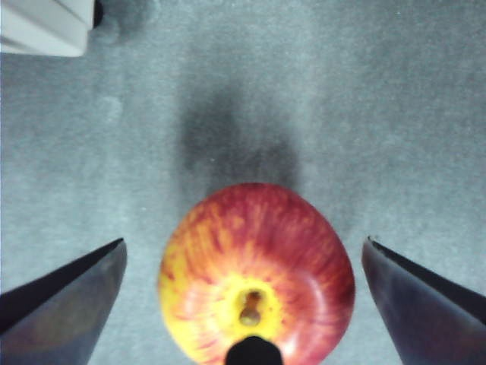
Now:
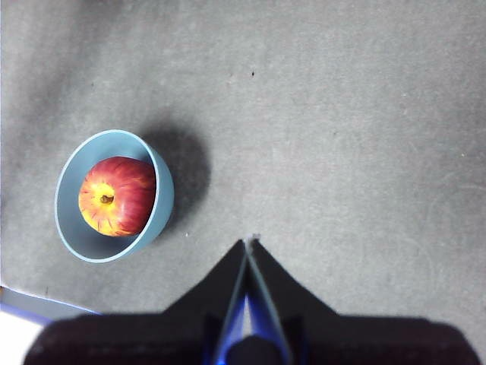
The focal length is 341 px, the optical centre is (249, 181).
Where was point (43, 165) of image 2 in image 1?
out of view
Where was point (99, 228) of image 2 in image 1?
out of view
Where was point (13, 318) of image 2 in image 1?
out of view
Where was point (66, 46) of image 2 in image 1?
out of view
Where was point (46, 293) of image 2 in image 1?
out of view
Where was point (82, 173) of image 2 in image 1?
out of view
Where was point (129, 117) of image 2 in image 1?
out of view
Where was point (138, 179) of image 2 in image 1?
out of view
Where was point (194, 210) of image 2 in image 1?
out of view
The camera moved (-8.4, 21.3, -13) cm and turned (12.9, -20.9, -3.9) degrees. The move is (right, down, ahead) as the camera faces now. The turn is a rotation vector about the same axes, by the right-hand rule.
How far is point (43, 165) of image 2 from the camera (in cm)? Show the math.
Match in image 1: out of view, so can't triangulate
Depth by eye ~ 43.8 cm
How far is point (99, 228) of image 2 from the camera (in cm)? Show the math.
Match in image 1: out of view, so can't triangulate
Depth by eye ~ 30.4 cm
